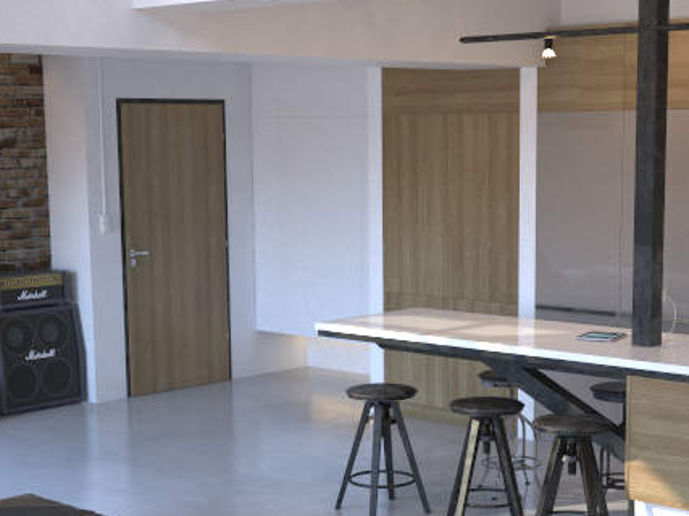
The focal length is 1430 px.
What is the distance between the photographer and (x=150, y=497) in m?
7.46

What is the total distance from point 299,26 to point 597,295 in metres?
2.52

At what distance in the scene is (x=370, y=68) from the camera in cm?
943

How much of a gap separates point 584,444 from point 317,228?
4.75 meters

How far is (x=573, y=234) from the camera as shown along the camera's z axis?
27.6ft

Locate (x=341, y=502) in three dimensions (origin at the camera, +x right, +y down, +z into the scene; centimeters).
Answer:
(-2, 124, 716)

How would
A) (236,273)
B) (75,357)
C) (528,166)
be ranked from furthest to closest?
(236,273)
(75,357)
(528,166)

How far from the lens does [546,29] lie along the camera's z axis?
8456 millimetres

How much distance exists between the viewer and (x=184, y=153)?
1057 cm

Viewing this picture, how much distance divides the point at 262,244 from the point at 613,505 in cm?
459

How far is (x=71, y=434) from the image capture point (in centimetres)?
907

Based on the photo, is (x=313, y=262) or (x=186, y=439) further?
(x=313, y=262)

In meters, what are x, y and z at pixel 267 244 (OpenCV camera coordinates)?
(-0.59, -0.10, 11.03)

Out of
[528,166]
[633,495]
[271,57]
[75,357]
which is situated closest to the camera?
[633,495]

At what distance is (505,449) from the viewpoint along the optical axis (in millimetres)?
6605

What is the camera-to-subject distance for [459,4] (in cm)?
787

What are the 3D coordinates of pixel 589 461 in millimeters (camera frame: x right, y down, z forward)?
(1069, 889, 6165)

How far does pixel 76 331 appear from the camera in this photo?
1010 centimetres

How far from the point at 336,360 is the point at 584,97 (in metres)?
3.84

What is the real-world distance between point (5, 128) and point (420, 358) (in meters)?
3.31

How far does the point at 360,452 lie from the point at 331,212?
2.57 metres

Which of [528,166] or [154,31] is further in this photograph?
[528,166]
